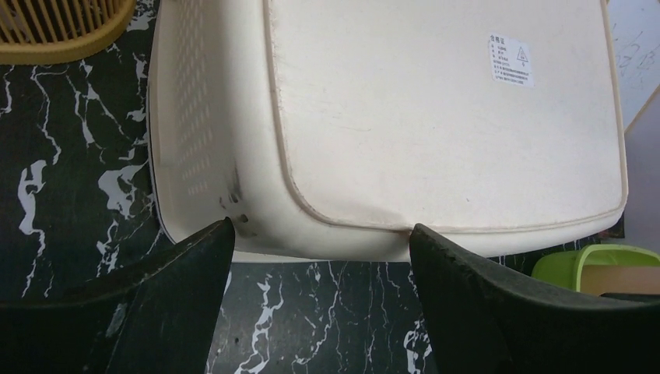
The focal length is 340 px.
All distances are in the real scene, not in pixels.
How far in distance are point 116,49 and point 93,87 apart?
0.037 metres

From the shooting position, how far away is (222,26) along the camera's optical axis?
0.128 metres

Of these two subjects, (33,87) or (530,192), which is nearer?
(530,192)

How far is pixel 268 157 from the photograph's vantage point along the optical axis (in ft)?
0.403

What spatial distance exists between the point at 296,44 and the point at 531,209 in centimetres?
16.7

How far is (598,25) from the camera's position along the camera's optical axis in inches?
11.08

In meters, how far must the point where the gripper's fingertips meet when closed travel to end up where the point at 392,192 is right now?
0.037

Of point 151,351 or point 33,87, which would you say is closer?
point 151,351

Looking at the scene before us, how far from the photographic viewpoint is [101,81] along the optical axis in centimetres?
26.2

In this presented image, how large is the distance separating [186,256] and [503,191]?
0.171 metres

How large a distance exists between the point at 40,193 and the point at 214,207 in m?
0.169

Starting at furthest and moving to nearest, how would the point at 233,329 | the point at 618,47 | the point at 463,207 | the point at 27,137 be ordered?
1. the point at 618,47
2. the point at 233,329
3. the point at 27,137
4. the point at 463,207

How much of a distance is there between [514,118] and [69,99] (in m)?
0.313

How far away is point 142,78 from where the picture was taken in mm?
277

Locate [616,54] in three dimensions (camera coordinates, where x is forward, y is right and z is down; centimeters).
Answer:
(57.4, 50.6, -23.5)

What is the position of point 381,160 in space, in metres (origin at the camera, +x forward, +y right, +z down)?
(0.150, 0.026, -0.013)

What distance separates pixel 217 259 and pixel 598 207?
27.1cm

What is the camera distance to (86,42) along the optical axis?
0.800 feet

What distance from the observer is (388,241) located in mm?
147

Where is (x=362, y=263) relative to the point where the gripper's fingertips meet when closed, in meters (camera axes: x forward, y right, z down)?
(0.223, 0.044, 0.062)

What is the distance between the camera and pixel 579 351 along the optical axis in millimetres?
53

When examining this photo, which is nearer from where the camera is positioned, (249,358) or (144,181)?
(144,181)

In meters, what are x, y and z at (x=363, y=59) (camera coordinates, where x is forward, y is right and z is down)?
(0.153, 0.018, -0.060)

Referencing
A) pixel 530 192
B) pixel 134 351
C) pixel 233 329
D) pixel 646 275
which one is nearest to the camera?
pixel 134 351

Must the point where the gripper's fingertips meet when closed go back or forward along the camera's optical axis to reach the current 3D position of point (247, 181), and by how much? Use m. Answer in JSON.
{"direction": "back", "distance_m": 0.025}

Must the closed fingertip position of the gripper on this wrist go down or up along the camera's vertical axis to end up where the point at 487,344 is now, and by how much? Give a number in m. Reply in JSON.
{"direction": "down", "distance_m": 0.017}

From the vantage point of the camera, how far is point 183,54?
17.8 centimetres
